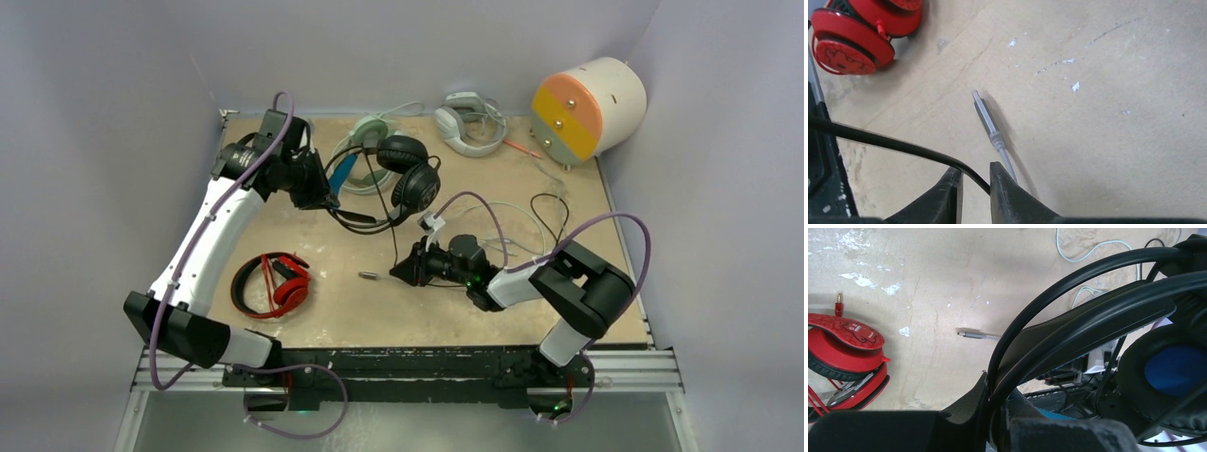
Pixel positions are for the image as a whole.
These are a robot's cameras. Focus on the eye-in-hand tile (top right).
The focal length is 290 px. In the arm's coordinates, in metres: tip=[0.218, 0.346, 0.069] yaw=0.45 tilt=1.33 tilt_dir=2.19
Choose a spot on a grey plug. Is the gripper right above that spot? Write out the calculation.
Grey plug: pixel (983, 113)
Going straight down, the gripper lands at: (1028, 187)
Offset right in the picture ≈ -0.029 m
Offset up in the picture ≈ 0.060 m
Picture right, in the arm's axes = (cos(yaw), sin(yaw)) = (cos(0.45), sin(0.45)) = (0.900, 0.435)
Picture up, in the arm's axes = (-sin(yaw), cos(yaw)) = (-0.435, 0.900)
Move = offset right * picture right + offset up * picture up = -0.029 * (0.900, 0.435) + 0.060 * (-0.435, 0.900) = (-0.052, 0.041) m
Target = tip + move = (0.218, 0.346) + (-0.052, 0.041) = (0.166, 0.387) m
Distance to move = sqrt((-0.052)^2 + 0.041^2) = 0.066 m
Lined up (within 0.02 m)? 0.066 >= 0.02, so no
